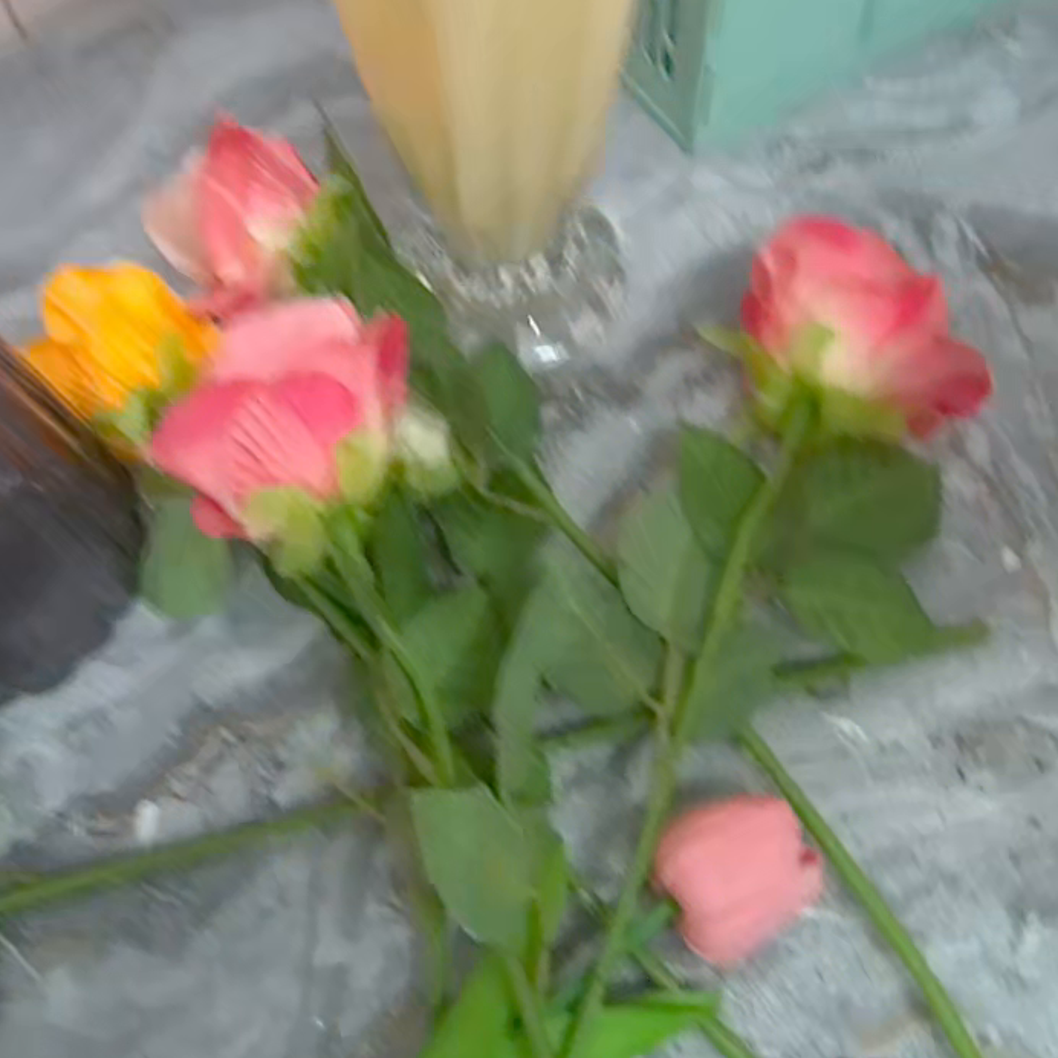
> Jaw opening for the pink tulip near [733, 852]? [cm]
3.8 cm
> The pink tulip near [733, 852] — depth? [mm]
266 mm
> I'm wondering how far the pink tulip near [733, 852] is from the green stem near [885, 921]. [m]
0.049 m
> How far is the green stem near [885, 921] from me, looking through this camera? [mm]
276 mm
